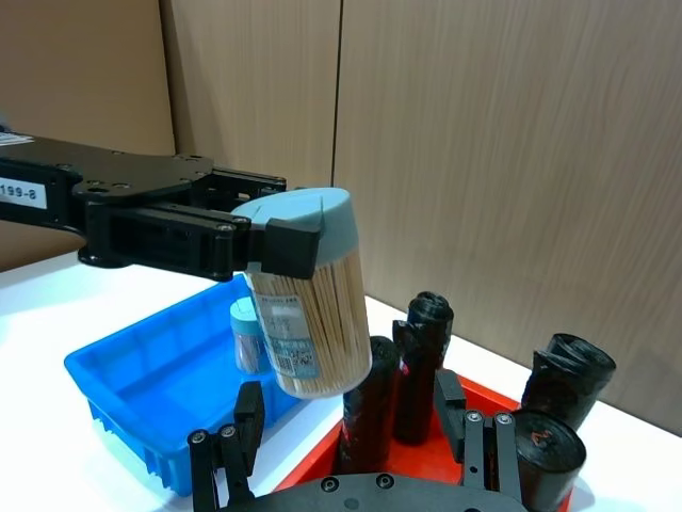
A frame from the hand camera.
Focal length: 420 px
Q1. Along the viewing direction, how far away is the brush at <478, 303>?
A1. brush not visible

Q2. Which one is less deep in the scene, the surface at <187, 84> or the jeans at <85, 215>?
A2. no jeans visible

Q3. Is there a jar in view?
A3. yes

